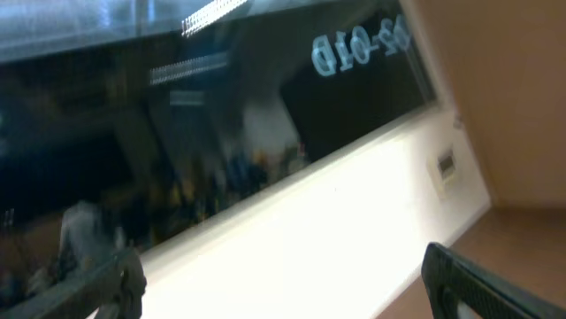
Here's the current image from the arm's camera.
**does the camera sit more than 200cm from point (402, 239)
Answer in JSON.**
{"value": false}

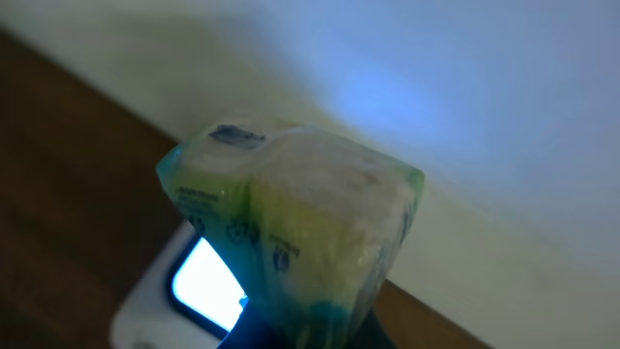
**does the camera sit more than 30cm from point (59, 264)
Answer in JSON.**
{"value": false}

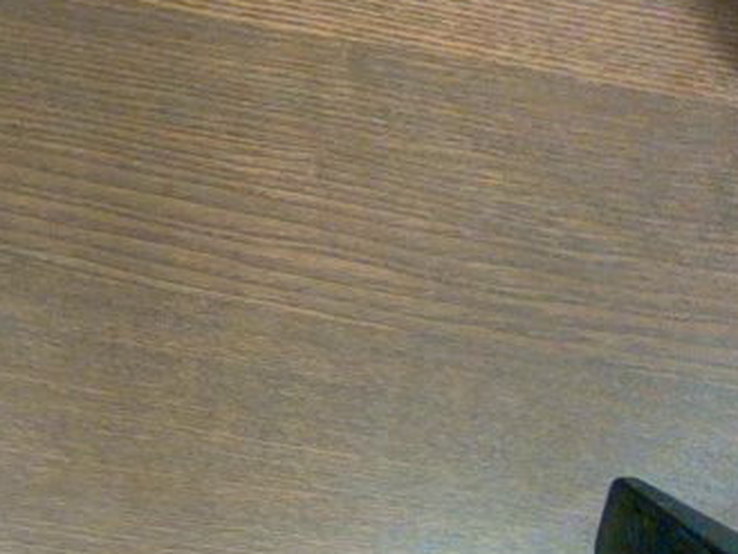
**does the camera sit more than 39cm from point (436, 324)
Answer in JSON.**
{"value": false}

